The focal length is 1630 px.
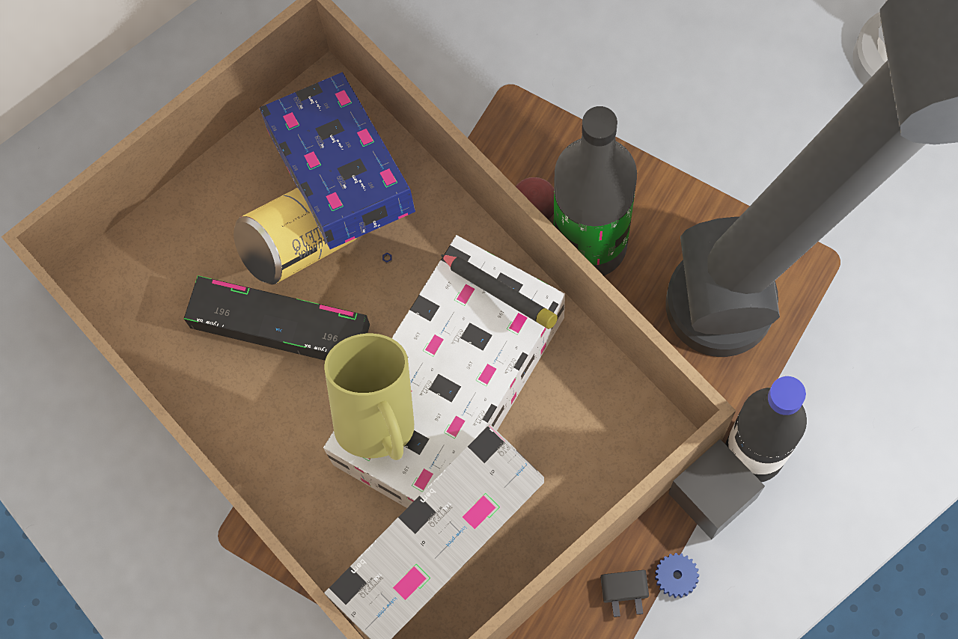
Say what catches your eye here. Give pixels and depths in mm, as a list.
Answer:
- mug (372, 412): 1451 mm
- bottle (596, 191): 1466 mm

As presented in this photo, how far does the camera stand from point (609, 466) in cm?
160.1

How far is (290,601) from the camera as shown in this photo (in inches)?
62.10

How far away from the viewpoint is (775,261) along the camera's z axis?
56.42 inches

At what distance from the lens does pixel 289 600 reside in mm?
1578

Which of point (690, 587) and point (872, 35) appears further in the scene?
point (872, 35)

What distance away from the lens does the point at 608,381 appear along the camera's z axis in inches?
64.06

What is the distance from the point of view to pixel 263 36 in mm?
1626

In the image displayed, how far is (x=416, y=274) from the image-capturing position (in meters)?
1.669

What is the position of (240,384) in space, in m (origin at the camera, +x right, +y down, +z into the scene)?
(-0.240, 0.066, 1.641)

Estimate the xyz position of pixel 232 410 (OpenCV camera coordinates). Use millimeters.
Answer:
(-248, 91, 1633)

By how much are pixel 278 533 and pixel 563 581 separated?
285 mm

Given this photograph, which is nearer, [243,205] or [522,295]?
[522,295]

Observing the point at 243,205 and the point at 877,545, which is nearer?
the point at 877,545

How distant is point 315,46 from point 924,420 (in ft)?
2.408

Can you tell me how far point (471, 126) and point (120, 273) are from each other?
1.301 ft

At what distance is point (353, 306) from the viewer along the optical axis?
166.1cm

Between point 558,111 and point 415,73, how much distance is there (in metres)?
0.159
